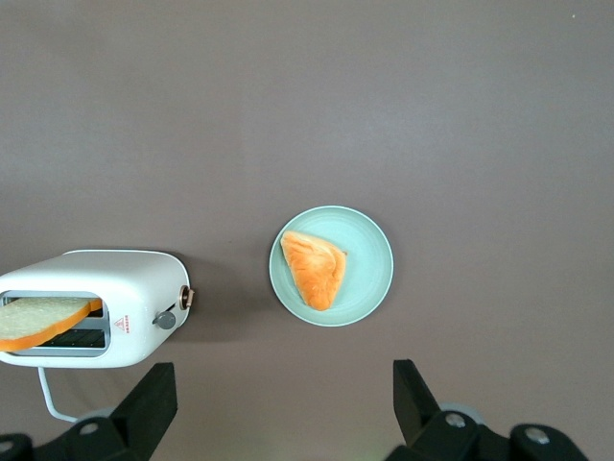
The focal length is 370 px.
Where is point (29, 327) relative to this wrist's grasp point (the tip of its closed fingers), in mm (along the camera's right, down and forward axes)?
(-313, 57, 264)

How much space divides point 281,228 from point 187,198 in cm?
16.2

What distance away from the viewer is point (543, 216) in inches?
23.74

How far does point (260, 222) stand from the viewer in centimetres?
61.2

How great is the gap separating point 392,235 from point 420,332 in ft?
0.58

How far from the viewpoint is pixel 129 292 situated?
0.47 metres

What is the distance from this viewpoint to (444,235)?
610 millimetres

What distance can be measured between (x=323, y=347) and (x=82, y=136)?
53.2 cm

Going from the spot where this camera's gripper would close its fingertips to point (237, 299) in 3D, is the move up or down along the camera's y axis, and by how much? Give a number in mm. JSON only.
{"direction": "down", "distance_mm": 62}

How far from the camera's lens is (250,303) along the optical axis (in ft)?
2.07

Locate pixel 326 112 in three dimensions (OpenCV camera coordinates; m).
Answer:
(0.024, -0.188, 0.587)

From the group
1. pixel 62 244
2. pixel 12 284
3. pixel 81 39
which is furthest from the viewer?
pixel 62 244

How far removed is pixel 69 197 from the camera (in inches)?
24.10

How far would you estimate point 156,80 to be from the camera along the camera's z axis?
1.918ft

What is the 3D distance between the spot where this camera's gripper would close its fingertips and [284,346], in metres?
0.51

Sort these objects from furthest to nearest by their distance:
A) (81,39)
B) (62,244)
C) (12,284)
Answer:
(62,244), (81,39), (12,284)

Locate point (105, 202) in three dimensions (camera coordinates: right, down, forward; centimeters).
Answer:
(-34.3, -4.8, 61.2)

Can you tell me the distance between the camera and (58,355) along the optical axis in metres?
0.48

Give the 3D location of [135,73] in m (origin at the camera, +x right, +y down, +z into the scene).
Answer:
(-0.280, -0.251, 0.584)

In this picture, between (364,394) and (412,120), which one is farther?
(364,394)

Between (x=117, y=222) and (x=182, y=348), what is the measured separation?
0.24 meters

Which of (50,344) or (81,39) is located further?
(81,39)

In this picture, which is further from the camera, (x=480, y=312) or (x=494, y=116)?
(x=480, y=312)

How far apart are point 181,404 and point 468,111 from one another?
27.50 inches

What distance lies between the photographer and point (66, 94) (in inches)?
23.23

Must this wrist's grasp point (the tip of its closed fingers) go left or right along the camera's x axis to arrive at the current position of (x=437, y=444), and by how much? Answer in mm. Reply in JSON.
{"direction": "right", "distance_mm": 39}

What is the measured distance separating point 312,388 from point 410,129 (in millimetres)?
471
